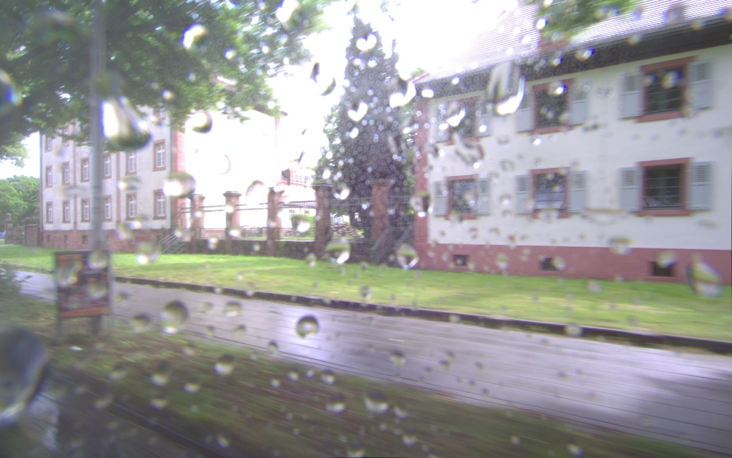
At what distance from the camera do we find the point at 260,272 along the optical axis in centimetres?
1167

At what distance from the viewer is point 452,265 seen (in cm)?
1510

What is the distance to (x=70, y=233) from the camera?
33895 mm

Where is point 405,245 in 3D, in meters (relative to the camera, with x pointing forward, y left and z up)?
(16.02, -1.67, -0.40)

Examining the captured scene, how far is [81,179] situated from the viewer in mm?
32814

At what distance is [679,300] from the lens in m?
7.29

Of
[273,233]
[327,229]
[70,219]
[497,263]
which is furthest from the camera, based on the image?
[70,219]

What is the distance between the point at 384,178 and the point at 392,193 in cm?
80

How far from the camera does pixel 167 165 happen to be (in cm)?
2585

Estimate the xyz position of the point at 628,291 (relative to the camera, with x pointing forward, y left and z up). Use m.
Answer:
(8.42, -5.90, -1.20)

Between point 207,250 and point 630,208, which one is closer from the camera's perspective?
point 630,208

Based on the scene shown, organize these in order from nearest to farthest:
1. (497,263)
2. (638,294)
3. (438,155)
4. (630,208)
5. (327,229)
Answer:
(638,294), (630,208), (497,263), (438,155), (327,229)

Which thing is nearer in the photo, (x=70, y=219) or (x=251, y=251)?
(x=251, y=251)

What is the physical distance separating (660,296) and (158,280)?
40.3 ft

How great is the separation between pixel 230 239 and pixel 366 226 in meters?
8.94

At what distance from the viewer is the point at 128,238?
93.6 feet

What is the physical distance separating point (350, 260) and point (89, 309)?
1286 centimetres

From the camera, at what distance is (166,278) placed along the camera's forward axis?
10579 mm

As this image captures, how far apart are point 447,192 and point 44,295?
1298cm

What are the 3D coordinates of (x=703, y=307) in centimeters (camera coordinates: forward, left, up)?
(635, -571, -117)

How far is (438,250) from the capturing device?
50.6 feet

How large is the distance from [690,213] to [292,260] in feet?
48.7

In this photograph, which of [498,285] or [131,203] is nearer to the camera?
[498,285]
